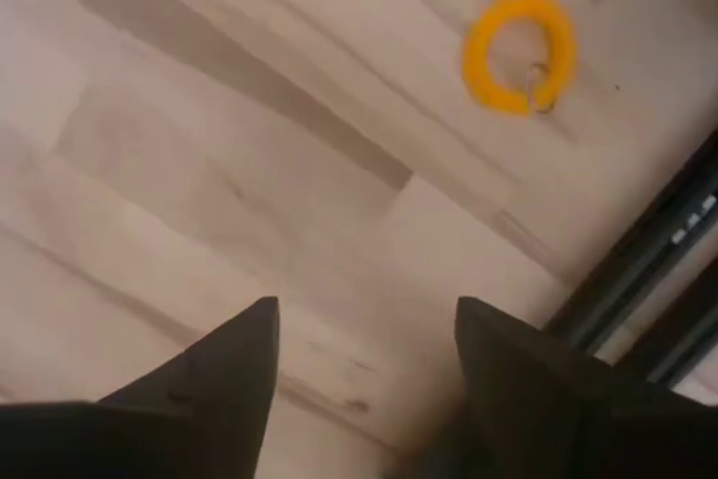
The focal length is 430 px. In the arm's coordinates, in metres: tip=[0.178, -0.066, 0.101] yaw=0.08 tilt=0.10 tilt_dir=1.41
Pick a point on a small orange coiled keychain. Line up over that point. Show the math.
Small orange coiled keychain: pixel (515, 101)
Spot straight below the gripper: (344, 218)
Gap right in the image ≈ 0.085 m
Gap up in the image ≈ 0.059 m
Image right, in the arm's axes = (cos(yaw), sin(yaw)) = (cos(0.08), sin(0.08)) = (0.997, 0.080)
Image up, in the arm's axes = (-sin(yaw), cos(yaw)) = (-0.080, 0.997)
Move = gap right · image right + gap up · image up = 0.085 · (0.997, 0.080) + 0.059 · (-0.080, 0.997) = (0.080, 0.066) m
Target = tip + move = (0.178, -0.066) + (0.080, 0.066) = (0.258, 0.000) m
Distance to move = √(0.080² + 0.066²) = 0.104 m
Lined up before moving (within 0.02 m)? 0.104 ≥ 0.02, so no
